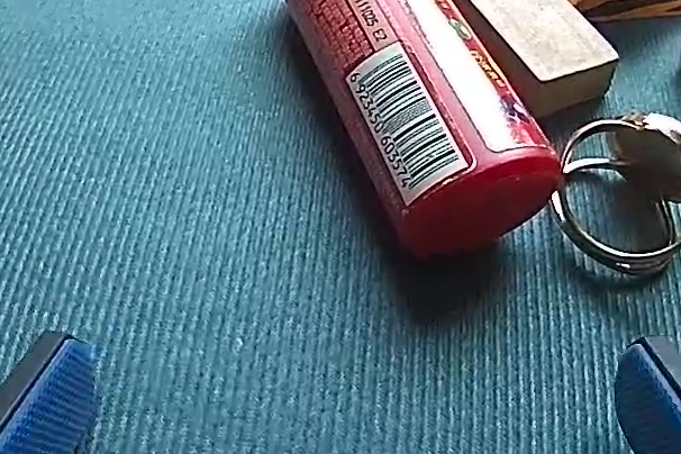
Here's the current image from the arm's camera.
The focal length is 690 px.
**If we moved the tan rectangular wooden block at (x=551, y=54) instead of the camera, which way sideways would it need to go to be horizontally centred in the photo?
A) left
B) right**
A)

**In screen terms, is the tan rectangular wooden block at (x=551, y=54) up or down from the barcode label at (x=414, y=139)?
A) down
B) up**
B)

**Estimate the width of the barcode label at (x=414, y=139): is it above 0.03 m?
A) Yes
B) No**
B)

**pick one, left or right: which side of the tan rectangular wooden block at (x=551, y=54) is the barcode label at (x=414, y=139) on in the picture?
A) right
B) left**
B)

